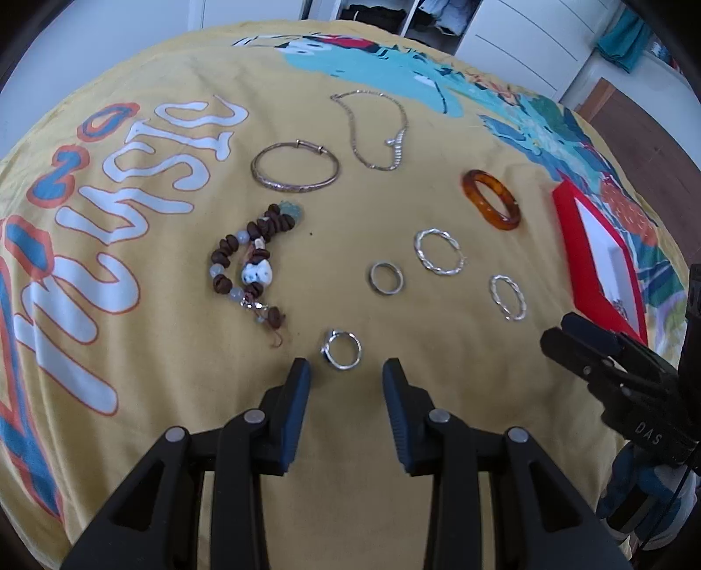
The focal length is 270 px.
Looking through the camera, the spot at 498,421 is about 132 millimeters away.
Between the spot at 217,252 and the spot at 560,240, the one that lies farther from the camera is the spot at 560,240.
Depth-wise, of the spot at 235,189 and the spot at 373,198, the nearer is the spot at 235,189.
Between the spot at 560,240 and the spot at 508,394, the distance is 227 millimeters.
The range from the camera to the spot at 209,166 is 163 millimeters.
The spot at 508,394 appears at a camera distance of 142 millimeters.
